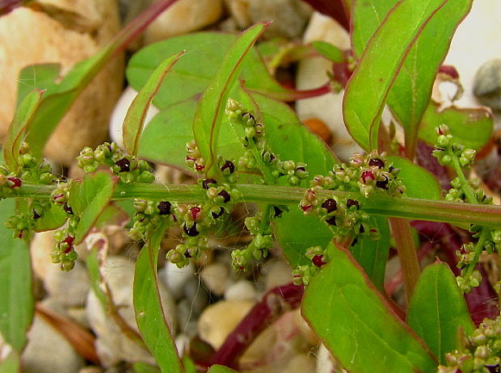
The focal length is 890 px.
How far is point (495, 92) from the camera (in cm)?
10.5
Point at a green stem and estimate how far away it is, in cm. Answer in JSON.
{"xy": [406, 254], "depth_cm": 8.0}
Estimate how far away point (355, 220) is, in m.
0.066
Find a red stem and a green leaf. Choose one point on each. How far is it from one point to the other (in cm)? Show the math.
Red stem: pixel (258, 322), depth: about 9.5 cm
Green leaf: pixel (199, 68), depth: about 9.7 cm
Difference across the image: about 2.8 cm
Depth difference = 9.7 - 9.5 = 0.2 cm
Straight-line distance = sqrt(difference across the image^2 + depth difference^2) = sqrt(2.8^2 + 0.2^2) = 2.8 cm
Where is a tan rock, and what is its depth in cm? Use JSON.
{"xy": [221, 320], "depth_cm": 10.6}
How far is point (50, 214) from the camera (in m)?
0.070
